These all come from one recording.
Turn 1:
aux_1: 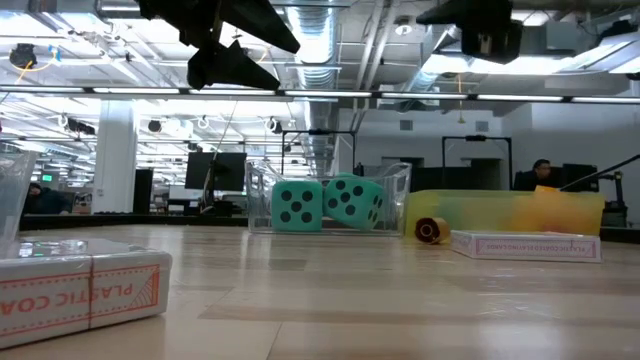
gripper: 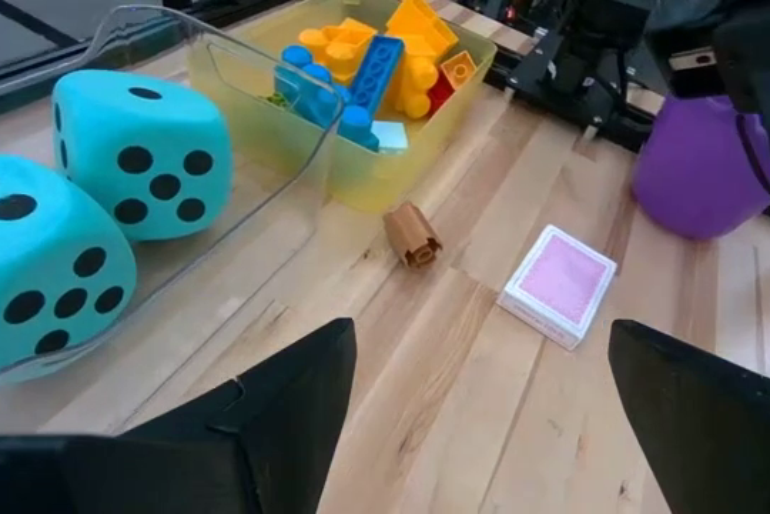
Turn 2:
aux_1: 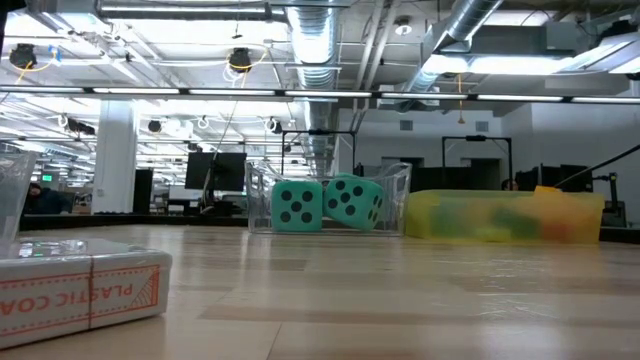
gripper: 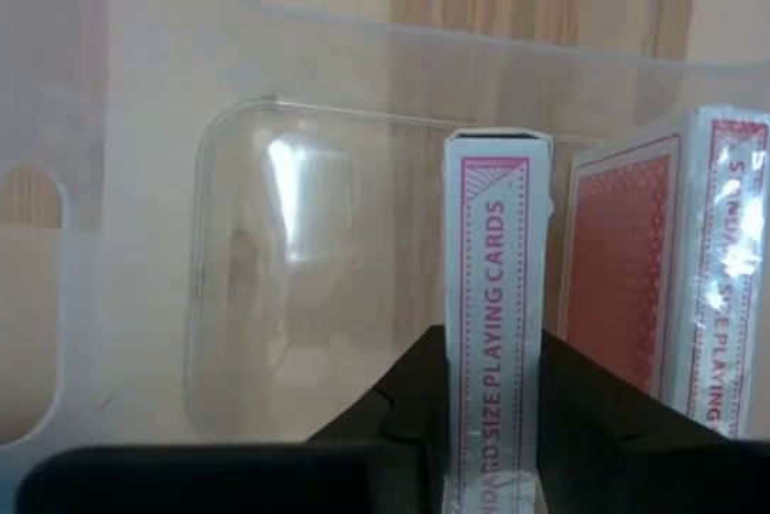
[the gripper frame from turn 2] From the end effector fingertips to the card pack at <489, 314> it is 3.0 cm.
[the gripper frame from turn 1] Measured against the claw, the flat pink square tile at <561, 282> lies right.
